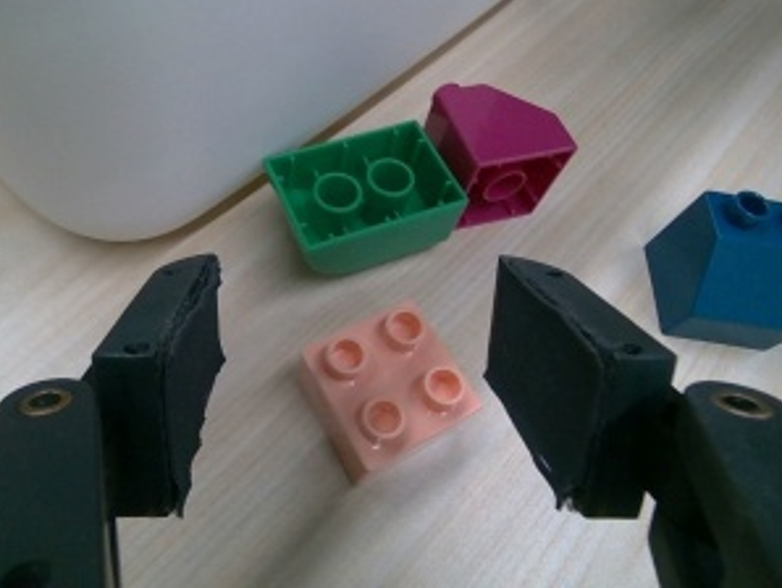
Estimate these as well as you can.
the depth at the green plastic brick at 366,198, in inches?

Its depth is about 6.2in.

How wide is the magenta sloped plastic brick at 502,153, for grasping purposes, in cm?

About 3.3cm, judging by the image.

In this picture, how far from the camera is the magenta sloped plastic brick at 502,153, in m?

0.153m or so.

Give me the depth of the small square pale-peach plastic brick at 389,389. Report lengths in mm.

130mm.

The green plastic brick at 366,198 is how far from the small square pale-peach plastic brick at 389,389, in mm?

The distance is about 55mm.

